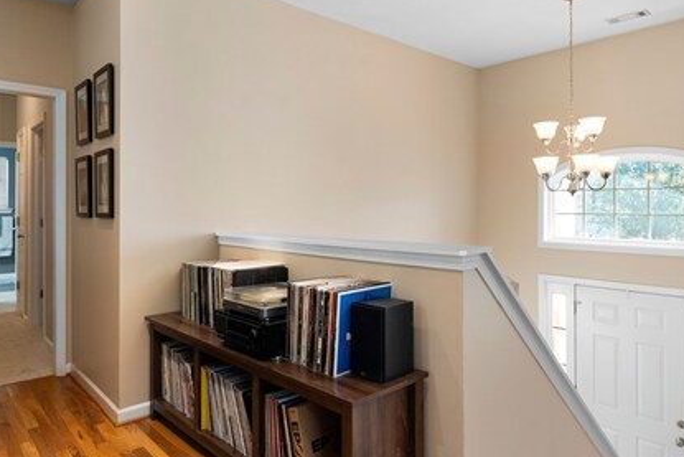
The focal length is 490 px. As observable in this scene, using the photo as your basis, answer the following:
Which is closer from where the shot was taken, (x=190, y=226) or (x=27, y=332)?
(x=190, y=226)

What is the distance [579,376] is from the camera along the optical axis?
460 centimetres

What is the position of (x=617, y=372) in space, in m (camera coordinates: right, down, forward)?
(2.51, 1.29, 4.32)

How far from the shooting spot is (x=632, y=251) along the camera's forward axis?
13.7 ft

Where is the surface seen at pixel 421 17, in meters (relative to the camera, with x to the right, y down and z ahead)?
(0.67, -1.76, 3.91)

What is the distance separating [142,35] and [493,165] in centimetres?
377

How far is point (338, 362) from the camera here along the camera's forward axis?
6.09ft

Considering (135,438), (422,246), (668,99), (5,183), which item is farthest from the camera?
(5,183)

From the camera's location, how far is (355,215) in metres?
4.28

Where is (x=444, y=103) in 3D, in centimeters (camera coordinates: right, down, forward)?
(110, -134, 502)

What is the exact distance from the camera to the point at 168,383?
2781 mm

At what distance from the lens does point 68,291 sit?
3690 mm

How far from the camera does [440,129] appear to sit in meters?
5.01

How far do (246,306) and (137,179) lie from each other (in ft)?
4.22

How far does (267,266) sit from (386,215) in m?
2.18

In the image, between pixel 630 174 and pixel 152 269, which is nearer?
pixel 152 269

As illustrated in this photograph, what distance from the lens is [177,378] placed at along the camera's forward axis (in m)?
2.69

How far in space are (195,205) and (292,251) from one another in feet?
3.09

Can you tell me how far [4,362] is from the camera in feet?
13.2

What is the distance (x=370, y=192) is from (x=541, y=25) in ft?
6.80

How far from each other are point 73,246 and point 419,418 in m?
2.89

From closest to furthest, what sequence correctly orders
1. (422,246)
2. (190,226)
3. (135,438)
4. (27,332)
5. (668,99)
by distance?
1. (422,246)
2. (135,438)
3. (190,226)
4. (668,99)
5. (27,332)
